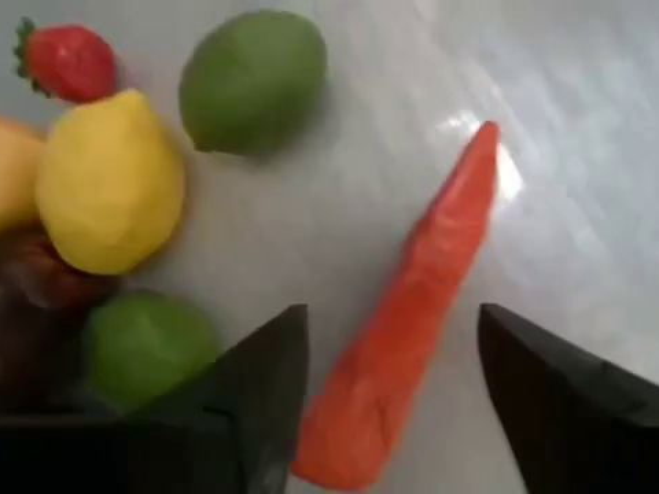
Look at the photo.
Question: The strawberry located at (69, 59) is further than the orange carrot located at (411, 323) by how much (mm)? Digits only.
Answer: 29

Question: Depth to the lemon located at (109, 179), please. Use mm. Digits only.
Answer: 160

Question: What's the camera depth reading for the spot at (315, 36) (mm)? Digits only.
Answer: 158

